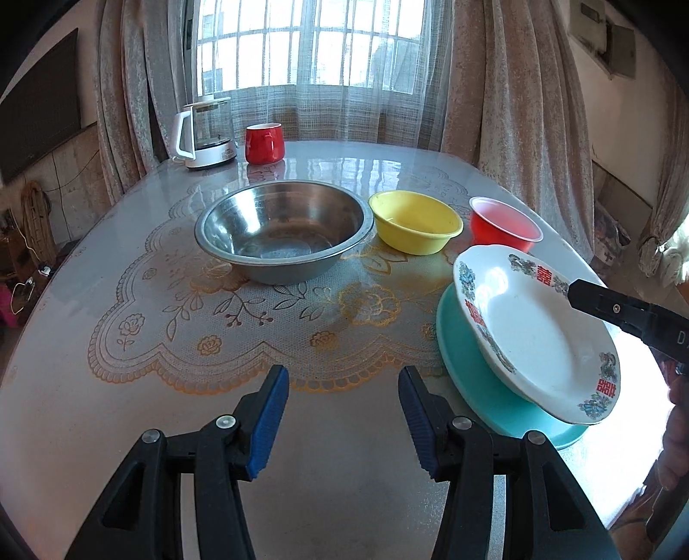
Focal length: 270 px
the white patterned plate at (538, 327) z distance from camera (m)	0.205
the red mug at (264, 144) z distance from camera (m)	0.466
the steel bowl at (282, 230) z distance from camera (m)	0.304
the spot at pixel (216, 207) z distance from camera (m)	0.252
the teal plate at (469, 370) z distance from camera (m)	0.178
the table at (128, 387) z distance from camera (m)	0.153
